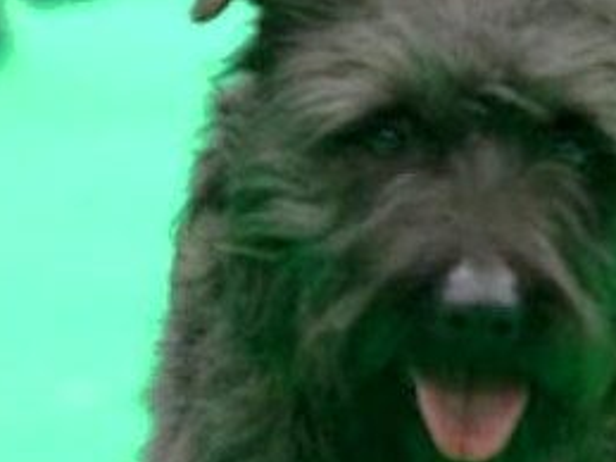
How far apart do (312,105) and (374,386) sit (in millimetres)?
272

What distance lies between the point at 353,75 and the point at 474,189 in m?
0.17

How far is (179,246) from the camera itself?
362 cm

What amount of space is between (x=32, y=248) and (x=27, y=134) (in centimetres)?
155

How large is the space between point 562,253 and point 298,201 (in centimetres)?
26

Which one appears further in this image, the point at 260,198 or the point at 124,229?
the point at 124,229

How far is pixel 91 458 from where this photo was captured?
5605 mm

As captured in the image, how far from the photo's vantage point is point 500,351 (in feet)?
9.53

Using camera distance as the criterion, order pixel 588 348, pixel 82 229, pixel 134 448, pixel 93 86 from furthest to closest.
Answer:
pixel 93 86 → pixel 82 229 → pixel 134 448 → pixel 588 348

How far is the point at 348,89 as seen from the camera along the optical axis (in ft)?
9.98

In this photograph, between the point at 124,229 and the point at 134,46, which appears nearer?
the point at 124,229

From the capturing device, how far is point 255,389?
10.6 feet

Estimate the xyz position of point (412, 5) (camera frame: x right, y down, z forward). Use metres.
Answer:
(0.10, -0.21, 3.09)

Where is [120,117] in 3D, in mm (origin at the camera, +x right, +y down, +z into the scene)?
(-532, -320, 9281)

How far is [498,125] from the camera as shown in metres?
3.03

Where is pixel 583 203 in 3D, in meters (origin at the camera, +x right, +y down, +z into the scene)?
(0.26, -0.03, 3.03)

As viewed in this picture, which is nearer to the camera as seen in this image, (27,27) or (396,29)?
(396,29)

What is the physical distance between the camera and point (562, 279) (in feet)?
9.60

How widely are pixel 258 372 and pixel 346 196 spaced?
0.27 m

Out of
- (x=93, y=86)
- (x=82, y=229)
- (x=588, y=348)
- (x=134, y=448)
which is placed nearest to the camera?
(x=588, y=348)

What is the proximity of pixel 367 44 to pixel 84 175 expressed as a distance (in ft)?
17.6

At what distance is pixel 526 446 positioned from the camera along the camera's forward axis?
308 centimetres

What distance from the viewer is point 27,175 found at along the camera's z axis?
830 cm
